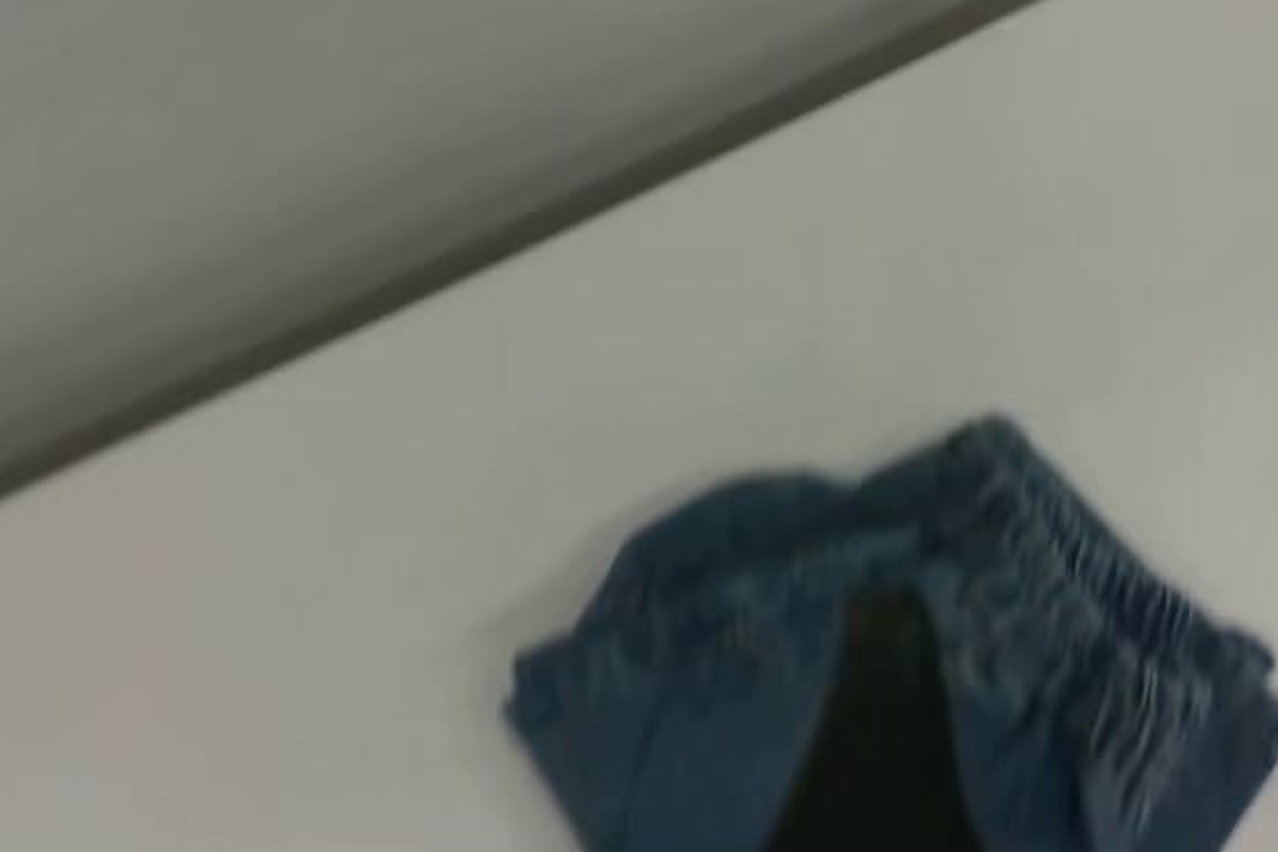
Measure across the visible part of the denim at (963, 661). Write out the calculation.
Actual span ≈ 31.4 cm
Edge pixels: (518, 661), (1272, 661)
Apparent span = 1272 − 518 = 754 px
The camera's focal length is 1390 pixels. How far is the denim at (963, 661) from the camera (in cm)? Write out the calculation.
Depth = focal length × actual span ÷ apparent span = 1390 × 31.4 ÷ 754 = 57.9 cm
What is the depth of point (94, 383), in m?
0.689
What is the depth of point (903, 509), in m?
0.603
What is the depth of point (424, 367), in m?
0.652
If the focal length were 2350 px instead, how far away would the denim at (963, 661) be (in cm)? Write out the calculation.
Depth = focal length × actual span ÷ apparent span = 2350 × 31.4 ÷ 754 = 97.9 cm
